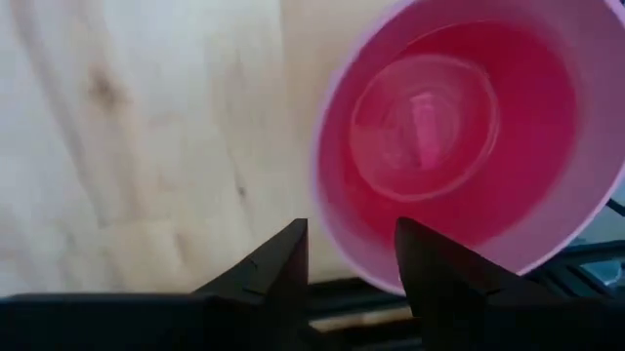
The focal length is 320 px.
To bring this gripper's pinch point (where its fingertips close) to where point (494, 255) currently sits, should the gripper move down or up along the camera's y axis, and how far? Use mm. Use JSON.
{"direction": "down", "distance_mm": 26}

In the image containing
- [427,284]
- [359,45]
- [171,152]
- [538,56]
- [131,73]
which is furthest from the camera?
[171,152]

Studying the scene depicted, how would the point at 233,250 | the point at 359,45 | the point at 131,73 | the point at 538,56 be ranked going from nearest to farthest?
the point at 359,45, the point at 538,56, the point at 131,73, the point at 233,250

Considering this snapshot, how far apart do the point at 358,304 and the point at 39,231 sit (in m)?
0.237

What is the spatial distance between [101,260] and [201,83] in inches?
5.94

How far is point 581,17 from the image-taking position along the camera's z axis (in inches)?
5.09

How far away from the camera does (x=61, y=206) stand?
207mm

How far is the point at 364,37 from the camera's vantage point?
124 millimetres

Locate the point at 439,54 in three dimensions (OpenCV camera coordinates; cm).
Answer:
(7.3, -7.4, 18.5)

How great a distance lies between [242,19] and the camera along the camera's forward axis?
178 mm

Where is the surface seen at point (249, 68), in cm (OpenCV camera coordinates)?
(-3.9, -6.6, 18.9)

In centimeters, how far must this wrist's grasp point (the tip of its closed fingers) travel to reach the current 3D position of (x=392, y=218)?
11.2

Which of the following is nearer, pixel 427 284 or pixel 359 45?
pixel 427 284

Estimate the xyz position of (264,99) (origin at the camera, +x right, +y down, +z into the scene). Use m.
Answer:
(-0.032, -0.050, 0.197)

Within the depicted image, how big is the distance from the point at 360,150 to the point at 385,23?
0.100 meters

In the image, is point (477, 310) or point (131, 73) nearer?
point (477, 310)

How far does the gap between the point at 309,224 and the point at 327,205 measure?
76 mm

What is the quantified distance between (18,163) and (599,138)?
1.072 ft

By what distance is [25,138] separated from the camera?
188 mm

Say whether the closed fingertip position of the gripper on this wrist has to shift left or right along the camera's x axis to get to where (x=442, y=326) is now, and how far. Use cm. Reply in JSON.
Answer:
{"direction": "right", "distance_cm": 1.8}

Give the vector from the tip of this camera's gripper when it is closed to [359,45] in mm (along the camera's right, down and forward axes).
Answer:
(8, -73, 16)

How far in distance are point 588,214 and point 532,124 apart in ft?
0.182

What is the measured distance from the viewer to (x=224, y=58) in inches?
7.29

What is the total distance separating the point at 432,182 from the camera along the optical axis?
22.4 cm

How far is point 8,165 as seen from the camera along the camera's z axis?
7.59 inches

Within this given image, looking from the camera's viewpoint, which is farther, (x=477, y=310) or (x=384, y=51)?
(x=384, y=51)

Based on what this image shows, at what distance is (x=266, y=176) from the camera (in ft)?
0.715
